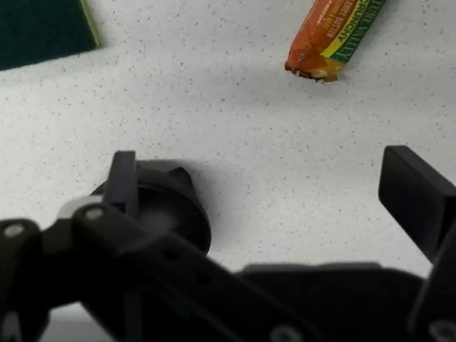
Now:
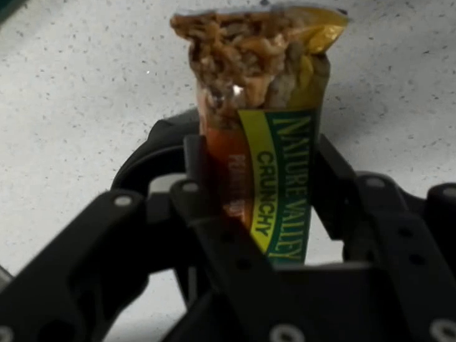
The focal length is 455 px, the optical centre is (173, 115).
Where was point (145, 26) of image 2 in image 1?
[152, 99]
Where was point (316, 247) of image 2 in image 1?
hidden
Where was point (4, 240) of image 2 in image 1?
out of view
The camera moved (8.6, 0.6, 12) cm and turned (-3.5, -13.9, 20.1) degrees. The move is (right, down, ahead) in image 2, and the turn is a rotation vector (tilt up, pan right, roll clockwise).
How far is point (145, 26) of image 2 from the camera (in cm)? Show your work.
Same point in image 1: (152, 99)
Lens distortion: small
With the camera's turn undone = (152, 99) rotated by (3.5, 13.9, -20.1) degrees = (252, 60)
Shift in x = 252 - 145 = 107 px
Pixels from centre = 252 - 173 = 79 px
Depth = (focal length · move right - pixels from centre · move ahead) / shift = (455 · 8.6 - 79 · 12) / 107 = (3913 - 948) / 107 = 2965 / 107 = 27.7 cm
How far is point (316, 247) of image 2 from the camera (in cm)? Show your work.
Same point in image 1: hidden, so can't triangulate
Depth by eye ≈ 38.9 cm
